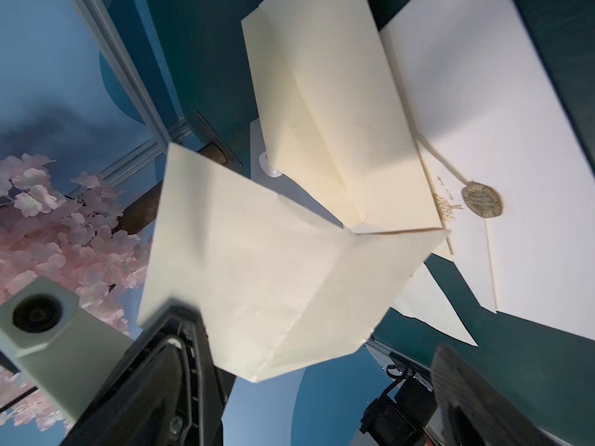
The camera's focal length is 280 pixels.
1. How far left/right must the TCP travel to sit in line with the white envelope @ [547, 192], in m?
Right 0.124 meters
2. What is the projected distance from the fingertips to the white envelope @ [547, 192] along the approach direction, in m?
About 0.068 meters
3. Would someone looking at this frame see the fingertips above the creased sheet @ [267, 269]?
No
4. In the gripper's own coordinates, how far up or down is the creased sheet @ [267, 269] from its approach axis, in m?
Up 0.021 meters
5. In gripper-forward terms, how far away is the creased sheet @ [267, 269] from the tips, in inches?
About 0.9 inches
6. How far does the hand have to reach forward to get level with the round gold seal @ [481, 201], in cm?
About 9.7 centimeters
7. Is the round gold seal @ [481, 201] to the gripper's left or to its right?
Right
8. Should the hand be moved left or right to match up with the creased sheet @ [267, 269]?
Left
